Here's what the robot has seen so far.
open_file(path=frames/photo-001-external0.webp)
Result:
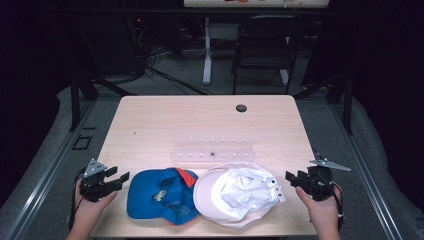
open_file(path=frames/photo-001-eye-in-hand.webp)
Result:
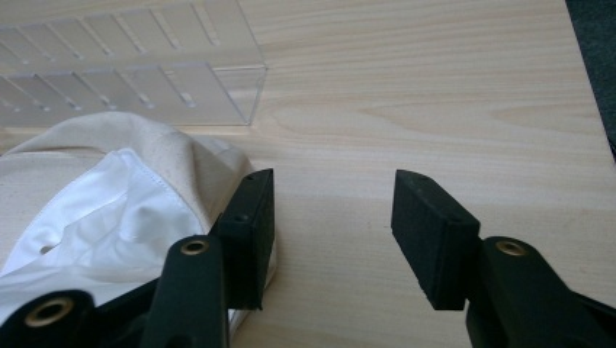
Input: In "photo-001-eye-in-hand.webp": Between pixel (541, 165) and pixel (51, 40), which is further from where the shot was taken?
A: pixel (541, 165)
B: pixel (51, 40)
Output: B
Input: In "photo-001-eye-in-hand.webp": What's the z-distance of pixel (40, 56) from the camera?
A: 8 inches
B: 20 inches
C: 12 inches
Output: C
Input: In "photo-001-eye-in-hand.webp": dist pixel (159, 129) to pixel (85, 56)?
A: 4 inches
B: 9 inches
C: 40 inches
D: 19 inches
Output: B
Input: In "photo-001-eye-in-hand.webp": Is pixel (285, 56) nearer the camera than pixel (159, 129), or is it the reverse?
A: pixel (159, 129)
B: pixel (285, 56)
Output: A
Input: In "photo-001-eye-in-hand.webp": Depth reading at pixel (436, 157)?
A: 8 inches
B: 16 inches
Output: A
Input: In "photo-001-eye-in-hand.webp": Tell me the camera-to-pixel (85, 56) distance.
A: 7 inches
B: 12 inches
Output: B
